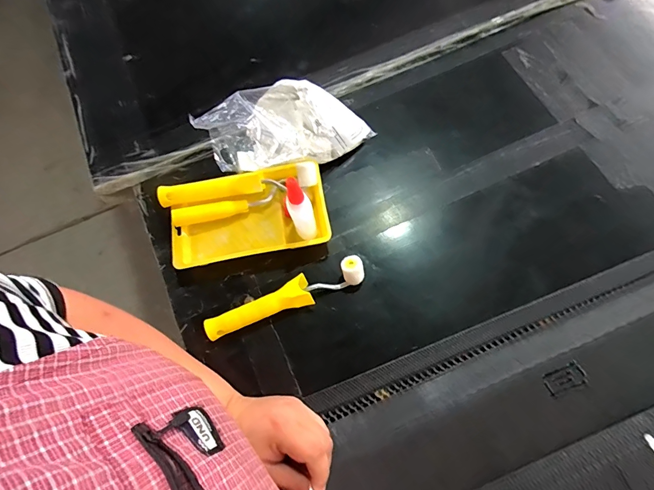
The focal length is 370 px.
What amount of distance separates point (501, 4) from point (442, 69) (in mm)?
167

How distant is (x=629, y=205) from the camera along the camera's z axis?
481 mm

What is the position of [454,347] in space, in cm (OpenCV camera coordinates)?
(14.8, 12.0, 43.1)

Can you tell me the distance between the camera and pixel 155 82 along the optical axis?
2.336 feet

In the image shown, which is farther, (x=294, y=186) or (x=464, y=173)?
(x=464, y=173)

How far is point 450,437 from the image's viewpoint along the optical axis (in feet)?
1.264

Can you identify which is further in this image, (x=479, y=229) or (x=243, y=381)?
(x=479, y=229)

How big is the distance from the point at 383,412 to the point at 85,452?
0.958 feet

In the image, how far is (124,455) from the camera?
207 millimetres

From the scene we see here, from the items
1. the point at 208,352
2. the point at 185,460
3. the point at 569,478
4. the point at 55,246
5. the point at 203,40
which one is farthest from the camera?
the point at 55,246

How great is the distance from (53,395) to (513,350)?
420 mm

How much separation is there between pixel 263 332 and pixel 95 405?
0.246m

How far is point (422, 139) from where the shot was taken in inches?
21.00

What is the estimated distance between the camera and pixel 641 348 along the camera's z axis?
40.0 cm

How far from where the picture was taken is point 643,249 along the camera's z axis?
1.486 ft

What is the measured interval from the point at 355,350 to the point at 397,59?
446 millimetres

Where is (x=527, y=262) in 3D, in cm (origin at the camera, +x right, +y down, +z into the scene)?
(25.4, 2.3, 46.8)

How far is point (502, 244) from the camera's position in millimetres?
482

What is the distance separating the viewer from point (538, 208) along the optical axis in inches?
19.47

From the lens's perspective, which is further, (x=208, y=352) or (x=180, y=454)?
(x=208, y=352)

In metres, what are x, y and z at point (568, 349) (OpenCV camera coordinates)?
(0.267, 0.115, 0.405)

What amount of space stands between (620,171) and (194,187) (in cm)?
57.1

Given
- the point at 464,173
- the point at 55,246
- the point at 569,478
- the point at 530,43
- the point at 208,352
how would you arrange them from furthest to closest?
the point at 55,246, the point at 530,43, the point at 464,173, the point at 208,352, the point at 569,478
